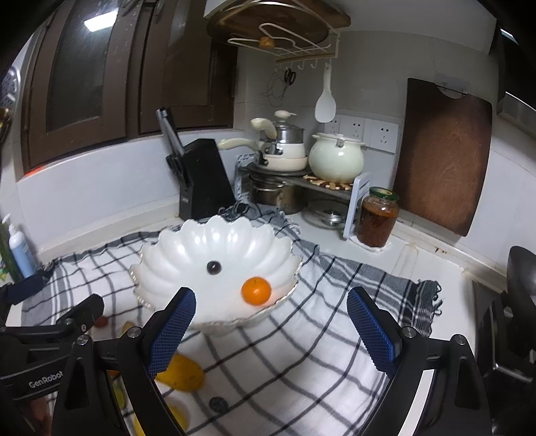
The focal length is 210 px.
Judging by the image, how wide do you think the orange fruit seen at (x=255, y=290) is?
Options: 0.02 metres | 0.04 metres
0.04 metres
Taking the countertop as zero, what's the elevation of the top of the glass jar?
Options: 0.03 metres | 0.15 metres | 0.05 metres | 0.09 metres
0.15 metres
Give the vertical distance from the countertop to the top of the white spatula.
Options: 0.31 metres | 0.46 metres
0.46 metres
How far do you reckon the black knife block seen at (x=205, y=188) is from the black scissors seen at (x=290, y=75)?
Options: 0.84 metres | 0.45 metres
0.45 metres
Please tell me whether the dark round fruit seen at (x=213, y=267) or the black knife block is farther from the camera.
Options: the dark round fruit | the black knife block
the black knife block
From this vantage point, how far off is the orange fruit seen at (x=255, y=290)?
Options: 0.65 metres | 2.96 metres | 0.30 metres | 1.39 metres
0.30 metres
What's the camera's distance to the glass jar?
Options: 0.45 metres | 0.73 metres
0.45 metres
